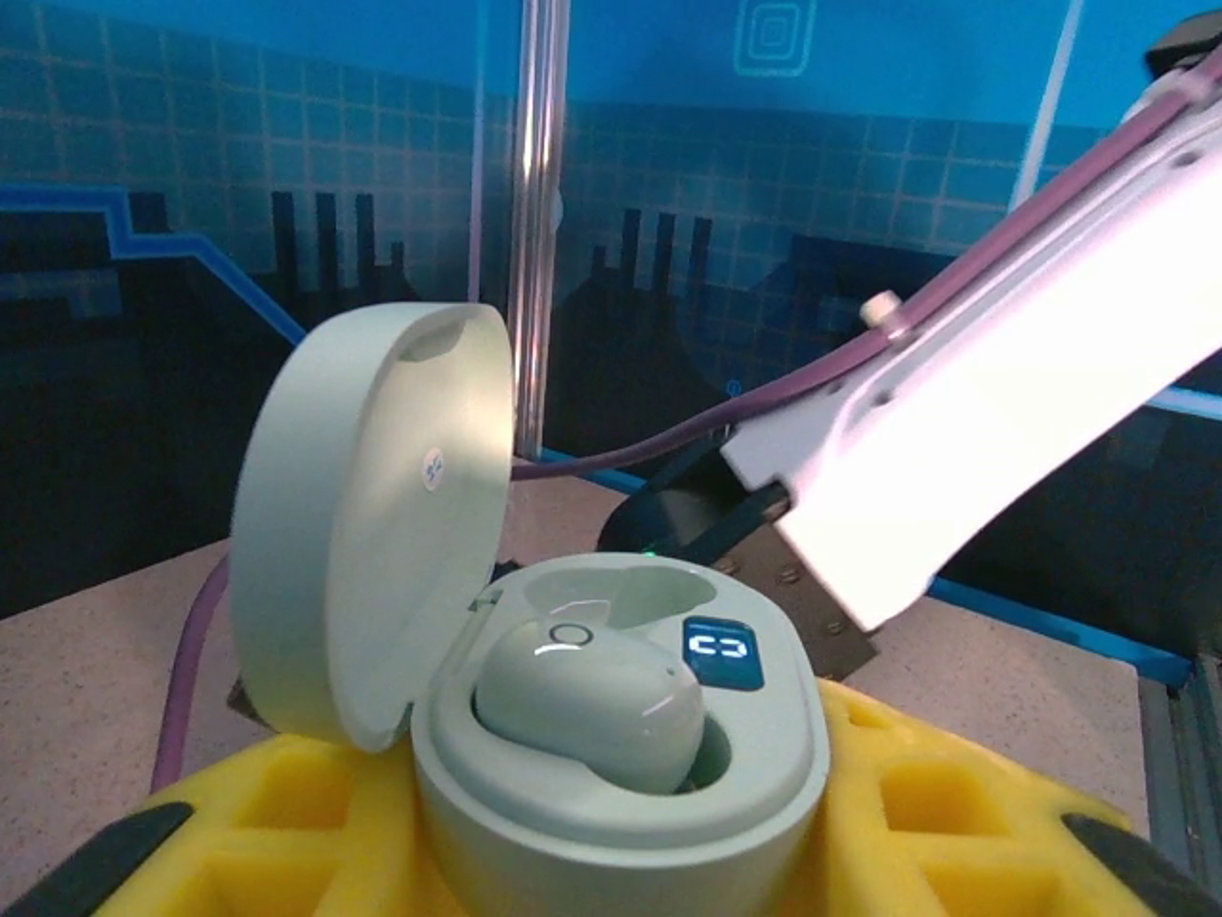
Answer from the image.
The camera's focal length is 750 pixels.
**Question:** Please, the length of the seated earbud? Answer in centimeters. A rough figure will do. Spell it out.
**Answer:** Two centimetres.

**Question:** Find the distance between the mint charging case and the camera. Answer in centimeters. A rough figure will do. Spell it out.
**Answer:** Six centimetres.

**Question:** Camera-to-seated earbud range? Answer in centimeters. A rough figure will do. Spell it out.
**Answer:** Six centimetres.

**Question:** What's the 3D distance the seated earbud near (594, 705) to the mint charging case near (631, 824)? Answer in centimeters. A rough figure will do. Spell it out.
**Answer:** One centimetre.

